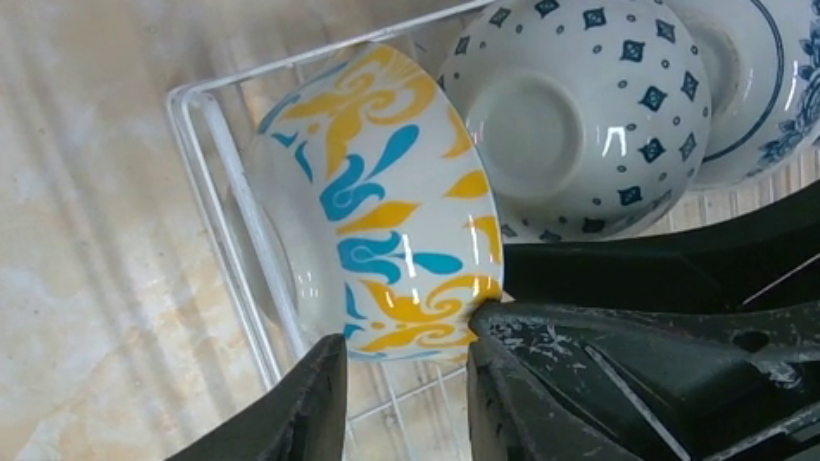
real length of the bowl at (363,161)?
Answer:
10.0 cm
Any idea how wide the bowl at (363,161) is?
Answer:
6.9 cm
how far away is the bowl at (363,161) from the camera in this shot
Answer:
19.9 cm
